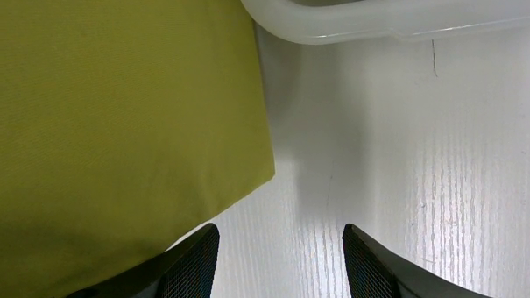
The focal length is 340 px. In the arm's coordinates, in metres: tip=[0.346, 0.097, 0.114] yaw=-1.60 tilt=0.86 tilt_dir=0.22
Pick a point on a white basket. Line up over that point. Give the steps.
White basket: pixel (304, 10)
Spot straight below the gripper: (322, 203)
Gap right in the picture: about 0.013 m (measured parallel to the ground, though from here the point appears left of the landing spot)
Gap up in the picture: about 0.087 m
Picture right, in the arm's axes = (cos(yaw), sin(yaw)) = (cos(-1.60), sin(-1.60)) = (-0.029, -1.000)
Picture up, in the arm's axes = (-sin(yaw), cos(yaw)) = (1.000, -0.029)
Move = gap right * picture right + gap up * picture up = 0.013 * (-0.029, -1.000) + 0.087 * (1.000, -0.029) = (0.087, -0.016) m
Target = tip + move = (0.346, 0.097) + (0.087, -0.016) = (0.433, 0.081) m
Length of the move = sqrt(0.087^2 + (-0.016)^2) = 0.088 m
Already lined up (within 0.02 m)? 0.088 >= 0.02, so no
